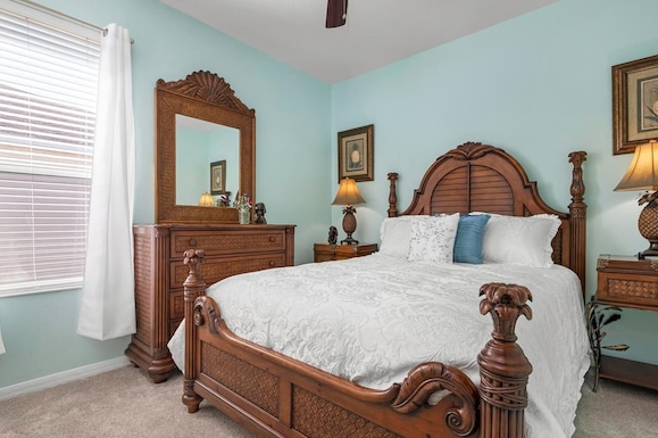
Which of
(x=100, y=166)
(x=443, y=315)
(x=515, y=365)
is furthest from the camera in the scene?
(x=100, y=166)

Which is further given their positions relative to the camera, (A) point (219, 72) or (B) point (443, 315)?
(A) point (219, 72)

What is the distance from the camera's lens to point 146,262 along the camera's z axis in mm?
2396

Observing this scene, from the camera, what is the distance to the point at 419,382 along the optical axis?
38.0 inches

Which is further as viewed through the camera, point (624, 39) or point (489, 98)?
point (489, 98)

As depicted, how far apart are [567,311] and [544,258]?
0.62 meters

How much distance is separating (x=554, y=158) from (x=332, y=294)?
234cm

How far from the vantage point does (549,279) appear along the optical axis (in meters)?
1.94

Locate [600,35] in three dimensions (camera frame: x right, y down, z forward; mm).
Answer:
(2006, -1351, 2530)

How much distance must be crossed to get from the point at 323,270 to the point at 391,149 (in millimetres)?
2118

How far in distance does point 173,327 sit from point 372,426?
68.1 inches

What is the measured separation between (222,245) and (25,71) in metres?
1.63

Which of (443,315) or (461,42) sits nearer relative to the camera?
(443,315)

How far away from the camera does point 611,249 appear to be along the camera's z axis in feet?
8.12

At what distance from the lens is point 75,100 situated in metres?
2.36

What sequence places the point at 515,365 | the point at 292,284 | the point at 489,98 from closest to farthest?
the point at 515,365
the point at 292,284
the point at 489,98

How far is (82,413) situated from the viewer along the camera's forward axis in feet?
6.20

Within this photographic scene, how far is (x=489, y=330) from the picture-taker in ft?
3.43

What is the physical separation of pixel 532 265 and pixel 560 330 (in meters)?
0.85

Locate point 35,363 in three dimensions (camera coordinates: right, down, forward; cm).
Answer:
(-186, 91, 220)

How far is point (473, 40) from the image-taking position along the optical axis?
10.3 feet

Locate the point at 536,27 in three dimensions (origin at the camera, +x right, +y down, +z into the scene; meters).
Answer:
(1.70, -1.56, 2.80)

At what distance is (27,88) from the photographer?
2171mm
